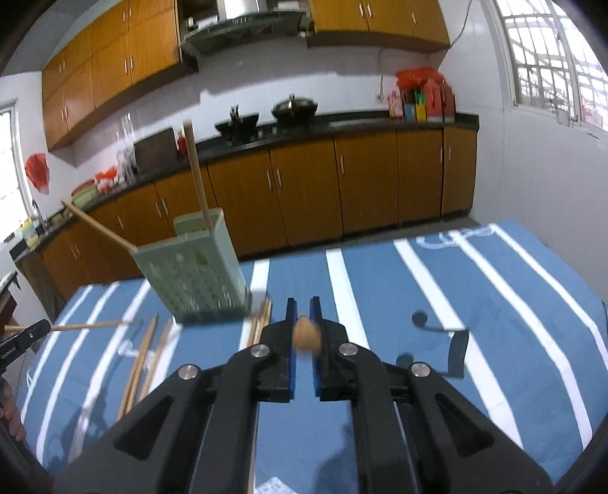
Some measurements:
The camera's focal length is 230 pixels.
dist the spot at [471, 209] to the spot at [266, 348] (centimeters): 214
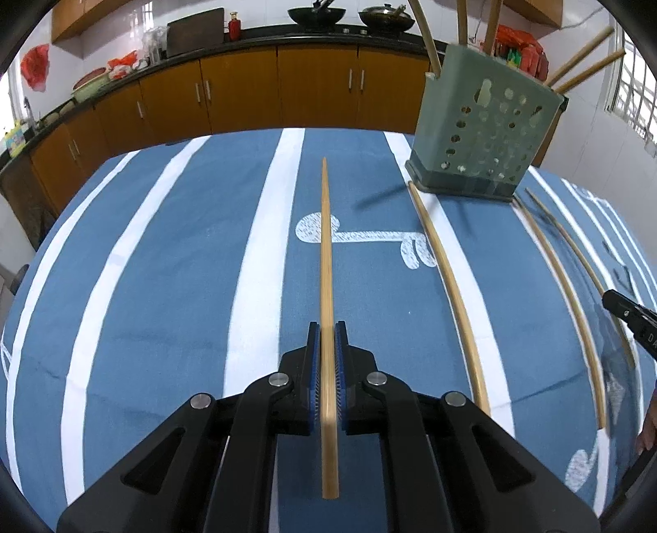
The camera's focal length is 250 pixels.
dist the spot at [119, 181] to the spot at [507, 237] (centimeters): 45
